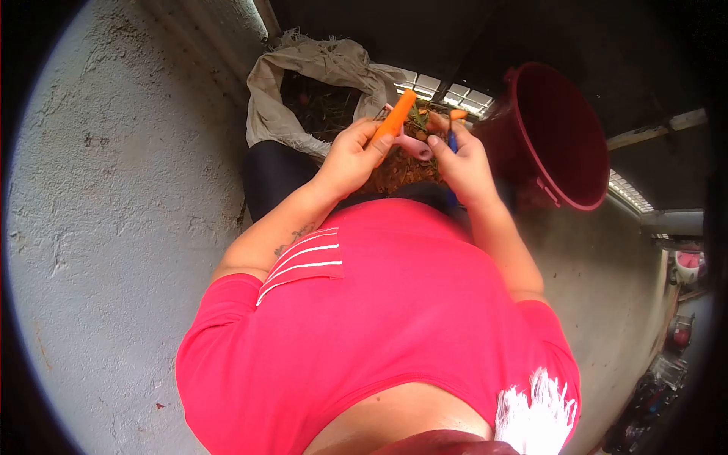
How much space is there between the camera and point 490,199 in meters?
0.267

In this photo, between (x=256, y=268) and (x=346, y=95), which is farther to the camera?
(x=346, y=95)

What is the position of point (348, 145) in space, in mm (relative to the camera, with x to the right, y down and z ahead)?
(-22, -104, 280)

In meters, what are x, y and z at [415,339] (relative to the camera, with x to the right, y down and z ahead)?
(0.043, 0.097, 0.183)

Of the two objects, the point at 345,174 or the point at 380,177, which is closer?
the point at 345,174

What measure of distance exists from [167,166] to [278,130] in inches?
12.81

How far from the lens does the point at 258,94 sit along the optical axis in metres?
0.518

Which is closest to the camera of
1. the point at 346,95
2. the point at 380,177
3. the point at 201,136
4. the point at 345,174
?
the point at 345,174

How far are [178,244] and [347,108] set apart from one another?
66.5 cm

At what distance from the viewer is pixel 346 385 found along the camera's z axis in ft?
0.503

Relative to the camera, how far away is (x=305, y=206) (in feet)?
0.989

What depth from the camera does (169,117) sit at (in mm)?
380

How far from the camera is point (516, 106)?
1.287 feet

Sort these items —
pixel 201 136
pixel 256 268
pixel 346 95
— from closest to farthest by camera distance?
pixel 256 268 → pixel 201 136 → pixel 346 95

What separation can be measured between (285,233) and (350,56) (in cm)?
54.0

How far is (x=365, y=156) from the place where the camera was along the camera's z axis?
0.928 feet

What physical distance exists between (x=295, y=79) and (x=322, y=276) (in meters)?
0.779

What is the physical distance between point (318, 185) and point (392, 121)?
125mm

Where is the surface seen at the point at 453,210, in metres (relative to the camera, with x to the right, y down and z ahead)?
(0.148, -0.029, 0.372)

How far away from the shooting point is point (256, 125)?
56.2cm

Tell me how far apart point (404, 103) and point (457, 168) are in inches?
4.08

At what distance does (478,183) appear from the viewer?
264mm

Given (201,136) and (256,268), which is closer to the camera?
(256,268)
